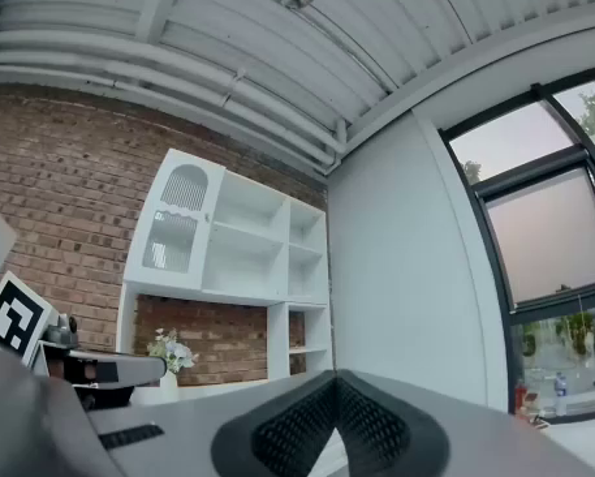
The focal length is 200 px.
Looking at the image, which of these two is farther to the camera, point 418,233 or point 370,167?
point 370,167

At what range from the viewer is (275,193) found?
1206 millimetres

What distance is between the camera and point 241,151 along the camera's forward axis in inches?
62.26

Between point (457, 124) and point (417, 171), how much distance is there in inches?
29.80

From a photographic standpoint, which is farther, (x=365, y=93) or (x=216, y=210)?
(x=365, y=93)

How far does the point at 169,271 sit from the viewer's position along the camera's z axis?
27.90 inches

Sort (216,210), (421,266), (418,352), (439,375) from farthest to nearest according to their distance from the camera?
(216,210) > (421,266) > (418,352) > (439,375)

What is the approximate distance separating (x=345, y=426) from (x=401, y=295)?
45.29 inches

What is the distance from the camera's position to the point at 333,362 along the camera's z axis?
1285 mm

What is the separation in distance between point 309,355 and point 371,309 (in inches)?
20.01

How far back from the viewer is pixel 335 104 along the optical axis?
1644mm

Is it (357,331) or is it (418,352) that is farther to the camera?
(357,331)

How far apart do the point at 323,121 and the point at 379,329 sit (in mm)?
1888

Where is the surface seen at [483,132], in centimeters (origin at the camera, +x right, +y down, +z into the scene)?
(141.1, -93.7, 108.7)

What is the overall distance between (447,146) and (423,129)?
248mm

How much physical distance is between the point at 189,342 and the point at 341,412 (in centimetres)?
108.8

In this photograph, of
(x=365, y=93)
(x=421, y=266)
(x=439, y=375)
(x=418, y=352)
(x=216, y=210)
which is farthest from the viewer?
(x=365, y=93)

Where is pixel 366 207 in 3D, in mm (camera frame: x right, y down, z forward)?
(536, -253, 1496)

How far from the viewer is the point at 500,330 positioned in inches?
20.51

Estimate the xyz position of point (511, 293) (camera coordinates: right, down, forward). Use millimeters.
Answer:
(1170, 260, 670)

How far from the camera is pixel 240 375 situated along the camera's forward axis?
933mm

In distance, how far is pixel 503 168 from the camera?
2.999ft

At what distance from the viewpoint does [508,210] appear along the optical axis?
33.20 inches
